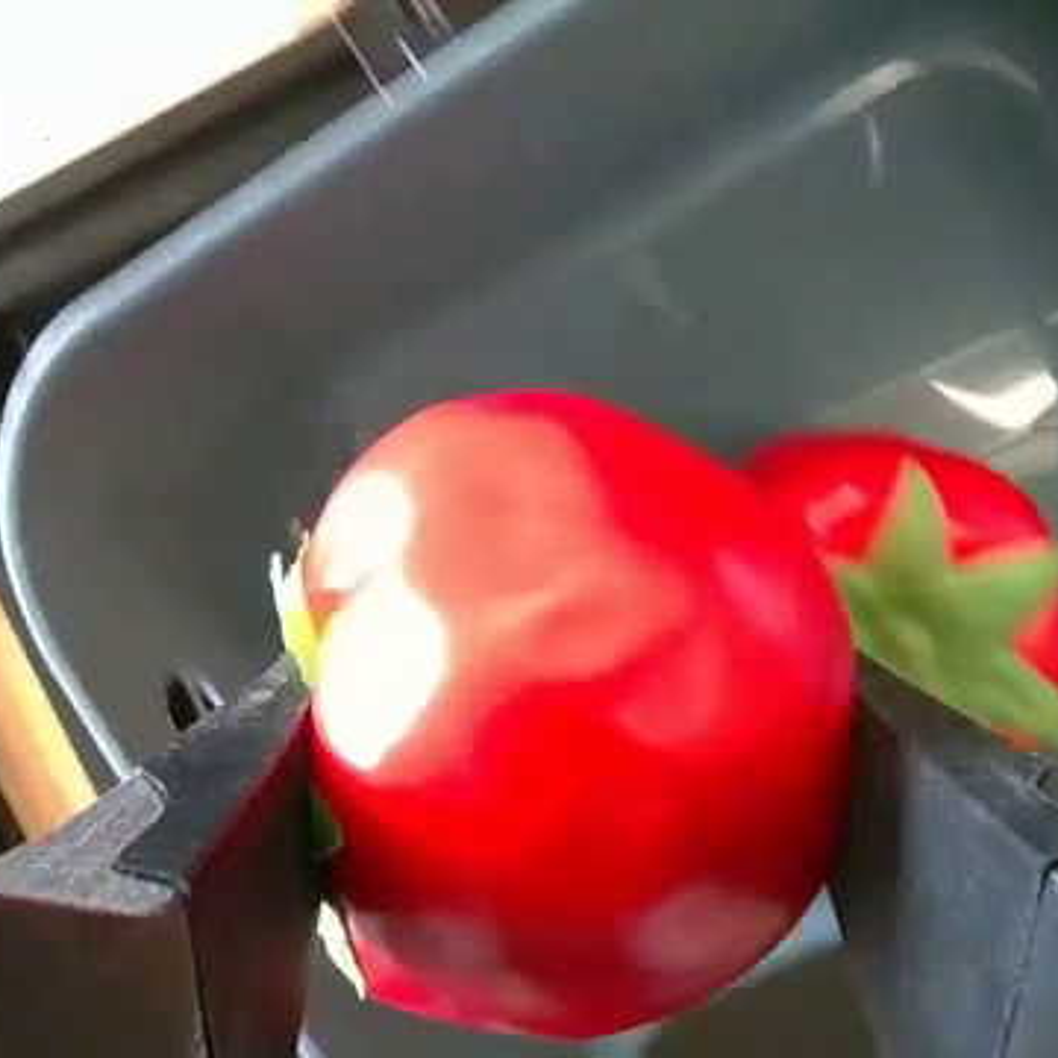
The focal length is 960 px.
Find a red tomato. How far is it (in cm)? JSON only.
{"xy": [577, 706], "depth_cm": 7.3}
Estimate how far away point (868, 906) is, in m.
0.076
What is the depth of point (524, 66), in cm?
13.0
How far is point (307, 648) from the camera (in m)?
0.089
